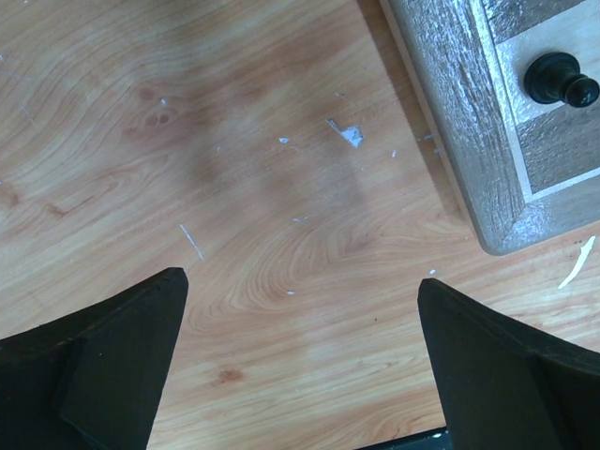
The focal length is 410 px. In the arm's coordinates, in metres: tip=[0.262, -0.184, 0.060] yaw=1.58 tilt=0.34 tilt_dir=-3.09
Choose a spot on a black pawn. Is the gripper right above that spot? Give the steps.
Black pawn: pixel (556, 83)
Where the gripper would land: (304, 214)
Offset right in the picture ≈ 0.076 m
Offset up in the picture ≈ 0.069 m
Picture right, in the arm's axes = (cos(yaw), sin(yaw)) = (cos(1.58), sin(1.58)) = (-0.009, 1.000)
Picture up, in the arm's axes = (-sin(yaw), cos(yaw)) = (-1.000, -0.009)
Move = offset right * picture right + offset up * picture up = 0.076 * (-0.009, 1.000) + 0.069 * (-1.000, -0.009) = (-0.070, 0.075) m
New position = tip + move = (0.262, -0.184) + (-0.070, 0.075) = (0.192, -0.109) m
Length of the move = sqrt((-0.070)^2 + 0.075^2) = 0.103 m
Lined up (within 0.02 m)? 0.103 >= 0.02, so no
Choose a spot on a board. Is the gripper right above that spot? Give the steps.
Board: pixel (556, 164)
Where the gripper would land: (304, 214)
Offset right in the picture ≈ 0.092 m
Offset up in the picture ≈ 0.038 m
Picture right, in the arm's axes = (cos(yaw), sin(yaw)) = (cos(1.58), sin(1.58)) = (-0.009, 1.000)
Picture up, in the arm's axes = (-sin(yaw), cos(yaw)) = (-1.000, -0.009)
Move = offset right * picture right + offset up * picture up = 0.092 * (-0.009, 1.000) + 0.038 * (-1.000, -0.009) = (-0.039, 0.092) m
New position = tip + move = (0.262, -0.184) + (-0.039, 0.092) = (0.223, -0.092) m
Length of the move = sqrt((-0.039)^2 + 0.092^2) = 0.100 m
Lined up (within 0.02 m)? 0.100 >= 0.02, so no
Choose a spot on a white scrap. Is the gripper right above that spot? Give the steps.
White scrap: pixel (589, 244)
Where the gripper would land: (304, 214)
Offset right in the picture ≈ 0.141 m
Offset up in the picture ≈ -0.013 m
Picture right, in the arm's axes = (cos(yaw), sin(yaw)) = (cos(1.58), sin(1.58)) = (-0.009, 1.000)
Picture up, in the arm's axes = (-sin(yaw), cos(yaw)) = (-1.000, -0.009)
Move = offset right * picture right + offset up * picture up = 0.141 * (-0.009, 1.000) + (-0.013) * (-1.000, -0.009) = (0.012, 0.141) m
New position = tip + move = (0.262, -0.184) + (0.012, 0.141) = (0.274, -0.043) m
Length of the move = sqrt(0.012^2 + 0.141^2) = 0.142 m
Lined up (within 0.02 m)? 0.142 >= 0.02, so no
